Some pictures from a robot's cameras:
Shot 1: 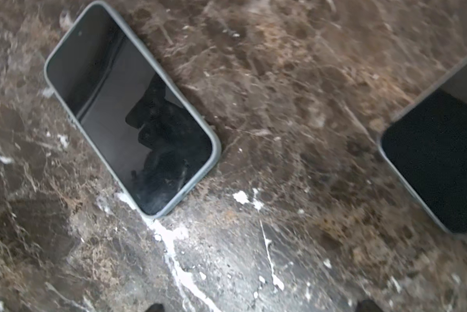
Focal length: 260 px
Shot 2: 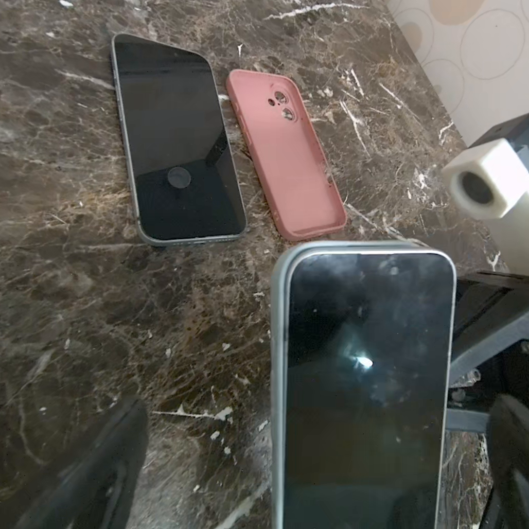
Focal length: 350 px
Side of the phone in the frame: left.
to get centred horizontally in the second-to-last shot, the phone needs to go right.
